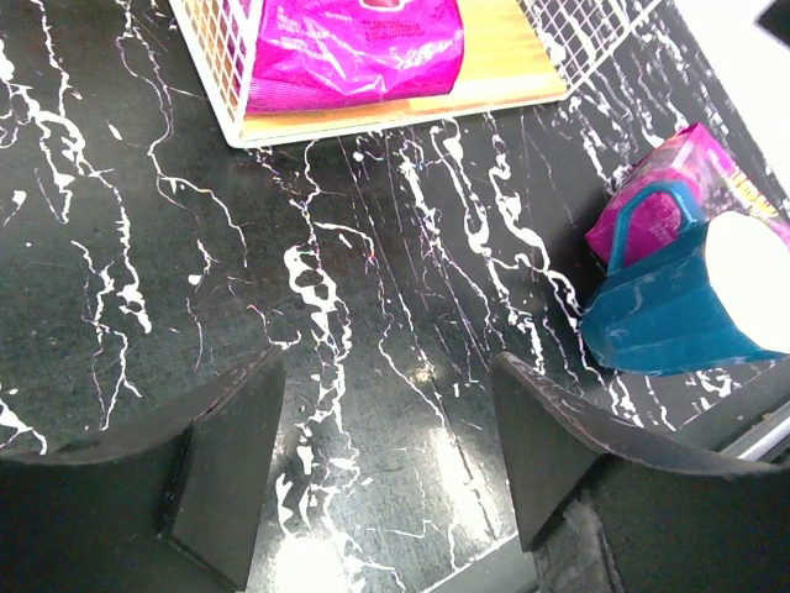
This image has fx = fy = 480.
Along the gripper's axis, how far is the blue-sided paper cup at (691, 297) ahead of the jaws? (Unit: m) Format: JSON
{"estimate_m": 0.088}
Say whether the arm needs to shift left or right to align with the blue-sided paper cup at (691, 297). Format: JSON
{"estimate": "right"}
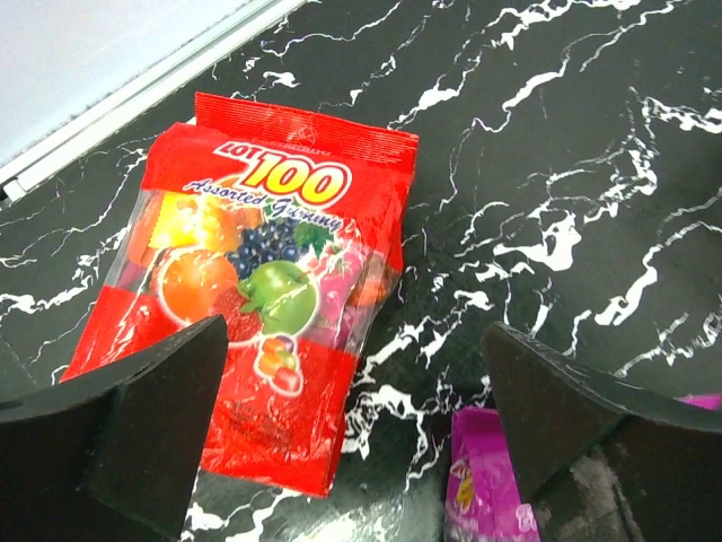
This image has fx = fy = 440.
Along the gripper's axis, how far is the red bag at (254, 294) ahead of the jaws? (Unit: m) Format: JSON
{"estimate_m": 0.043}
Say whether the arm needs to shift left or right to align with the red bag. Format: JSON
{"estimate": "left"}
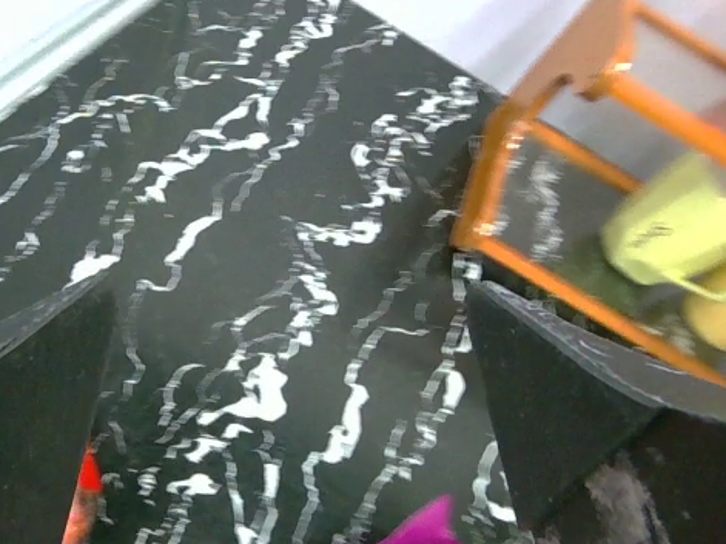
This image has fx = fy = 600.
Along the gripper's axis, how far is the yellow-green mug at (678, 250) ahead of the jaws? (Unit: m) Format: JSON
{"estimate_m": 0.188}
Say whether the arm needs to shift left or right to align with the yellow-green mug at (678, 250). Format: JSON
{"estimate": "right"}
